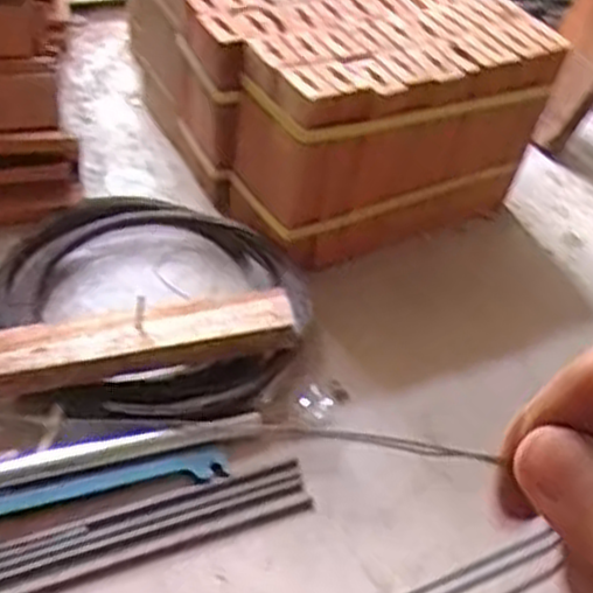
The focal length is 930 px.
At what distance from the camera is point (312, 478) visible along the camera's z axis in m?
0.895

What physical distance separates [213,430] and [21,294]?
0.943ft

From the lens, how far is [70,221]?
41.24 inches

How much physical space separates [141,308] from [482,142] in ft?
1.553

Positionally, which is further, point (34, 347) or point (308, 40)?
point (308, 40)

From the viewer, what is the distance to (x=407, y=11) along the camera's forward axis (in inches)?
43.29

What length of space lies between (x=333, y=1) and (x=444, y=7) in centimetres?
13.4

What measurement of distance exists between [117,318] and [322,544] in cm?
28.9

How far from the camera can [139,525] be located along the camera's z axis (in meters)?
0.824

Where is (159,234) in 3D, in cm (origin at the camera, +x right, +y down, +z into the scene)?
(-16.1, -7.3, 107.7)

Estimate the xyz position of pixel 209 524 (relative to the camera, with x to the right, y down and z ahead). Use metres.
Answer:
(-0.078, 0.204, 0.839)

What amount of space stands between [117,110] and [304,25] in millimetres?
362

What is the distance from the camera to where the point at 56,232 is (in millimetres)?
1046

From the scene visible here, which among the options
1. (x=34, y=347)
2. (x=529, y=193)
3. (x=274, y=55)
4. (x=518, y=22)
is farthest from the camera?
(x=529, y=193)

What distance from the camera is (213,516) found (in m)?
0.845

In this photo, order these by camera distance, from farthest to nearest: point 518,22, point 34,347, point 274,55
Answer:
point 518,22
point 274,55
point 34,347

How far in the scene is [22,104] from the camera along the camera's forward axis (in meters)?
1.120

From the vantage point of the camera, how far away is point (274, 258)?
1.061 meters

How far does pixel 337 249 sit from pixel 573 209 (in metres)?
0.359

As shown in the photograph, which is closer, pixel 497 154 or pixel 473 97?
pixel 473 97

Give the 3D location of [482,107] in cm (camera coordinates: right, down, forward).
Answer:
(21.3, -21.6, 105.9)

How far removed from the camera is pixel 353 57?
1.004 metres
